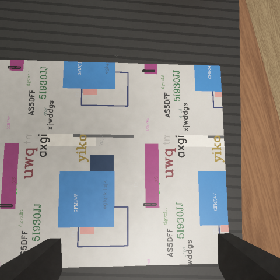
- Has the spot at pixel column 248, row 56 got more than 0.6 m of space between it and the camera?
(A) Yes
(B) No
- B
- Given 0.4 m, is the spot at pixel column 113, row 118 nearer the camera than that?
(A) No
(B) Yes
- B
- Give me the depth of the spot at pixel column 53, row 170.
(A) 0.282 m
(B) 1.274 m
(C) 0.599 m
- A
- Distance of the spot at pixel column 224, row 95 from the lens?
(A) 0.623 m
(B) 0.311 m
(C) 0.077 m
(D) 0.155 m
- B
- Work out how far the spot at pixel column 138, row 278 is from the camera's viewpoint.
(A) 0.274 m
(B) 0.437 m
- A
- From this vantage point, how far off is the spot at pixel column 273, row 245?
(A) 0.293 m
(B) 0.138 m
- A
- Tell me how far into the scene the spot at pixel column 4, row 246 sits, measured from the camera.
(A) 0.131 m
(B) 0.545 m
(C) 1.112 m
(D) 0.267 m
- D
